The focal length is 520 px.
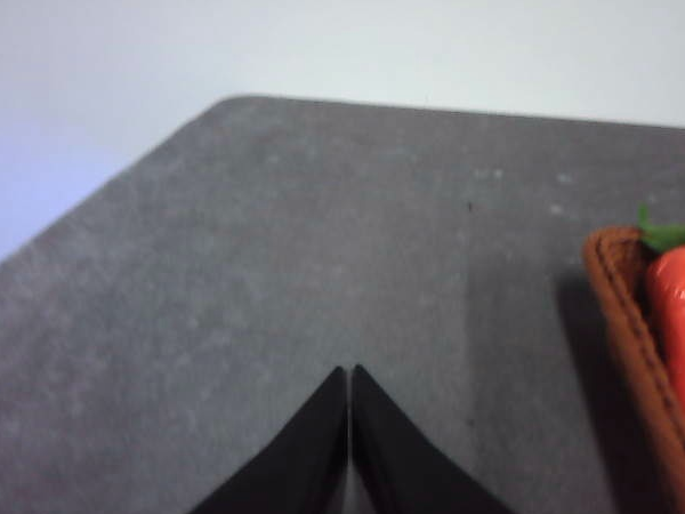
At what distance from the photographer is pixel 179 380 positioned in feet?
1.00

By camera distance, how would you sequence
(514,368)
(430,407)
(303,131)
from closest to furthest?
(430,407), (514,368), (303,131)

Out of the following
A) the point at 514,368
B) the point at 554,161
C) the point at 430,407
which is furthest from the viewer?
the point at 554,161

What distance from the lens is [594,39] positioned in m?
0.65

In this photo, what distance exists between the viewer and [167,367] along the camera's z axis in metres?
0.31

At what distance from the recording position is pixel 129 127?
82.1cm

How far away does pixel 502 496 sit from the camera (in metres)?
0.24

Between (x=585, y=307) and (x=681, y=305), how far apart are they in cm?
9.2

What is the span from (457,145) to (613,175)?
17.3cm

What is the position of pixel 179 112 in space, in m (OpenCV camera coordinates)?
(-0.246, -0.219, 0.795)

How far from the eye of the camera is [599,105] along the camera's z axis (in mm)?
689

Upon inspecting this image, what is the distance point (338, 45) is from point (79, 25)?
0.37 metres

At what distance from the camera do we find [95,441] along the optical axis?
0.883 ft

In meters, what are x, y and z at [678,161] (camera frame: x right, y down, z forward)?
(0.380, -0.108, 0.579)

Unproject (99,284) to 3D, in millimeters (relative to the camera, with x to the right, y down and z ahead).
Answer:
(-174, 20, 379)

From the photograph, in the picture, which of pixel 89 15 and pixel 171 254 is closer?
pixel 171 254

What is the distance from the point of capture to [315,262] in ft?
1.33

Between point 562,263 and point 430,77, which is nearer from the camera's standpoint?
point 562,263

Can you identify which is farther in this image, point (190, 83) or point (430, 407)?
point (190, 83)

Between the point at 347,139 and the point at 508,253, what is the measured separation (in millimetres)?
282

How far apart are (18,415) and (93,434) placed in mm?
45

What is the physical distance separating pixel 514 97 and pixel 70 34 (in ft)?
2.08

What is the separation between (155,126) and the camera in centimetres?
81.4
